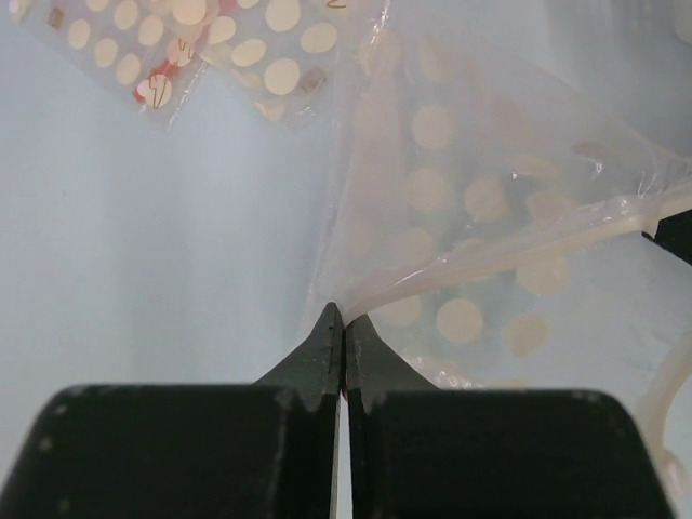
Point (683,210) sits 23.8 cm from the camera.
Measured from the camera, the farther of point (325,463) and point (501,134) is point (501,134).
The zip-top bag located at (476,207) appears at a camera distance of 28.5 cm.
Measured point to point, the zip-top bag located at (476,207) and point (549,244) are 5.3 cm apart.
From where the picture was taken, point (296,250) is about 33.6 cm away.
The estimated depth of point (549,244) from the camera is 26.6 cm.
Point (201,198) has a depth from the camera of 36.5 cm.
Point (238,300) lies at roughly 34.9 cm from the camera.
